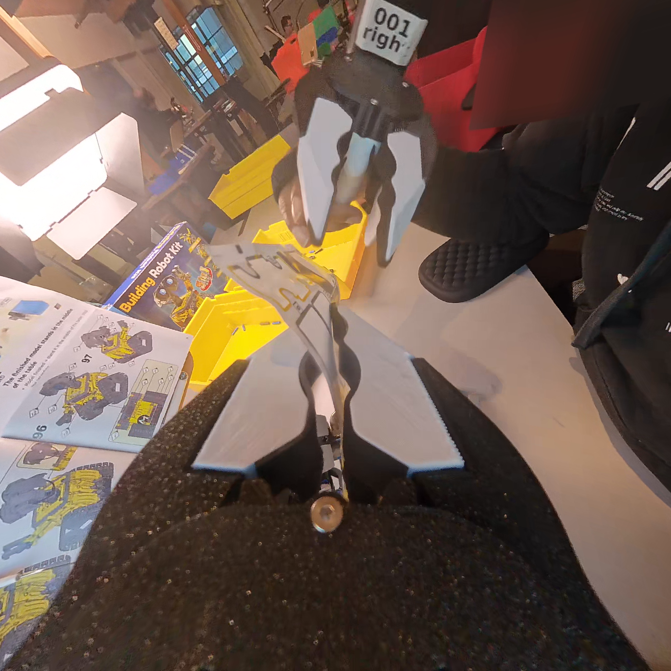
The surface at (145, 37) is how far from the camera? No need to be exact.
451 centimetres.
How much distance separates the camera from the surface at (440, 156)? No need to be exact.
32 centimetres.
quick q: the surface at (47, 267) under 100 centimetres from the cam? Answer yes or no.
Yes.
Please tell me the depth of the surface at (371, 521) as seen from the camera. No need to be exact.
5 centimetres.
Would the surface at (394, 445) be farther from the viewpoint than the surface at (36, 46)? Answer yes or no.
No.
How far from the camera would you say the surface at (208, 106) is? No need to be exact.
414 centimetres.
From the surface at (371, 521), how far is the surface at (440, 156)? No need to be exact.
37 centimetres.
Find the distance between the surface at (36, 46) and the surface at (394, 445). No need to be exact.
503 centimetres.
